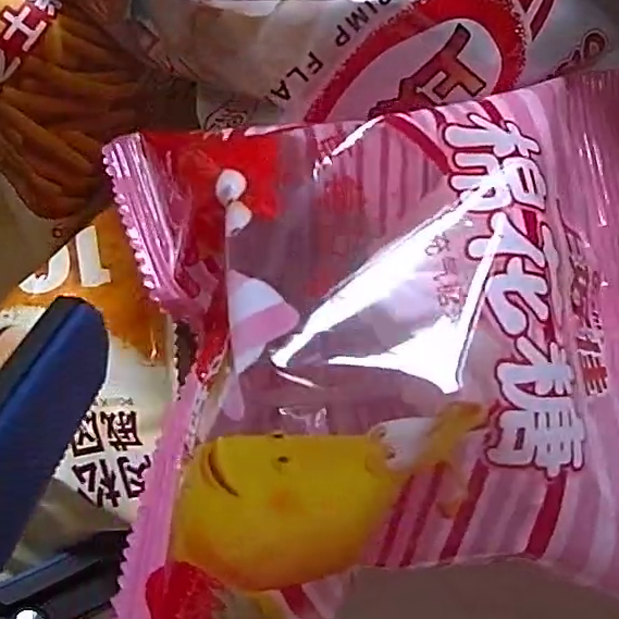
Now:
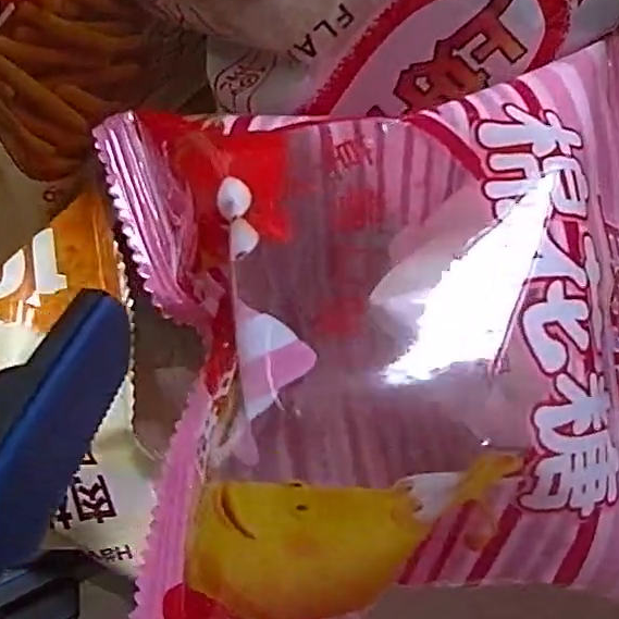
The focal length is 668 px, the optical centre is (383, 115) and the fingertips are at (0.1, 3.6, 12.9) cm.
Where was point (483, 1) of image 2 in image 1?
[442, 42]
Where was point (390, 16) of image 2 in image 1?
[355, 61]
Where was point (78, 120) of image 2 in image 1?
[83, 162]
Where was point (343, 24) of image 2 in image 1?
[313, 70]
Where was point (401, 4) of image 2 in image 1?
[366, 49]
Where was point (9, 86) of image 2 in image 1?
[18, 133]
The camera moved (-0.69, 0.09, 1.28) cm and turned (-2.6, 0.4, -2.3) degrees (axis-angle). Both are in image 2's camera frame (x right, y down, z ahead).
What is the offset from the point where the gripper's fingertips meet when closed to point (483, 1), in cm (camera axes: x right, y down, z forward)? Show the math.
Same point in image 1: (442, 42)
Lens distortion: small
With the camera's turn undone = (442, 42) rotated by (2.6, -0.4, 2.3) degrees = (441, 14)
Parallax in x = 441 - 483 = -42 px
Pixels from centre = 441 - 383 = 58 px
Depth = (focal length * move right - pixels from centre * move ahead) / parallax = (668 * (-0.69) - 58 * 1.28) / (-42) = (-460.92 - 74.24) / (-42) = -535.16 / (-42) = 12.7 cm
Right of the camera = (x - centre x) * depth / focal length = (483 - 383) * 12.7 / 668 = 1.9 cm
Down from the camera = (y - centre y) * depth / focal length = (1 - 115) * 12.7 / 668 = -2.2 cm
Offset = (right, down, depth) - fingertips = (1.9, -2.2, 12.7) - (0.1, 3.6, 12.9) = (1.8, -5.8, -0.2) cm
Between the fingers? no
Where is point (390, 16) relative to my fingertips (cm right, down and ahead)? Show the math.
Same point in image 1: (355, 61)
Lens distortion: small
With the camera's turn undone = (355, 61) rotated by (2.6, -0.4, 2.3) degrees = (353, 29)
Parallax in x = 353 - 390 = -37 px
Pixels from centre = 353 - 383 = -30 px
Depth = (focal length * move right - pixels from centre * move ahead) / parallax = (668 * (-0.69) - (-30) * 1.28) / (-37) = (-460.92 - (-38.4)) / (-37) = -422.52 / (-37) = 11.4 cm
Right of the camera = (x - centre x) * depth / focal length = (390 - 383) * 11.4 / 668 = 0.1 cm
Down from the camera = (y - centre y) * depth / focal length = (16 - 115) * 11.4 / 668 = -1.7 cm
Offset = (right, down, depth) - fingertips = (0.1, -1.7, 11.4) - (0.1, 3.6, 12.9) = (0.0, -5.3, -1.5) cm
Between the fingers? no
